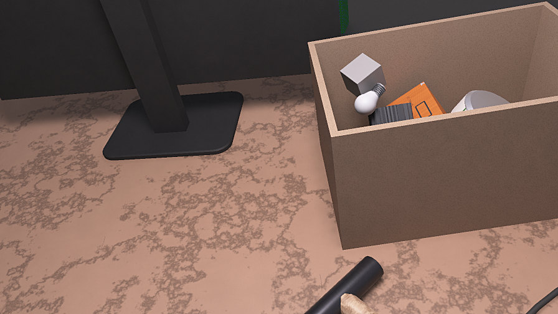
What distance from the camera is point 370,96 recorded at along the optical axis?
53.0 centimetres

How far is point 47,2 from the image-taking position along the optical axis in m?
0.66

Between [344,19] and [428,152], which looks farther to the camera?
[344,19]

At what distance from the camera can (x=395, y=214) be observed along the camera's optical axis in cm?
50.4

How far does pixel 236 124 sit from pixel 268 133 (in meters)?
0.06

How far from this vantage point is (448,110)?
2.152ft

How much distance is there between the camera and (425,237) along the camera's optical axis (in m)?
0.53

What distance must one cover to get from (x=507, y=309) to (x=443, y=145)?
0.18 m

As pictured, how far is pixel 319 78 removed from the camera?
513 mm

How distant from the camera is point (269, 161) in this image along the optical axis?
0.68m

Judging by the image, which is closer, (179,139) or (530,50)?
(530,50)

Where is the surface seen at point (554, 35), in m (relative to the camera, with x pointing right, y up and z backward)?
(0.331, 0.146, -0.550)

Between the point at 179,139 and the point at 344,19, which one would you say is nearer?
the point at 179,139

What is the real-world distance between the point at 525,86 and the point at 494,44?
0.09m

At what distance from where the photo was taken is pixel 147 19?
24.99 inches

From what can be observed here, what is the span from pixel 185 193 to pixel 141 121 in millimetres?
212

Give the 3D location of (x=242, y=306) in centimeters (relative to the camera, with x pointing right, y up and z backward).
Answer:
(-4.0, -16.4, -50.1)
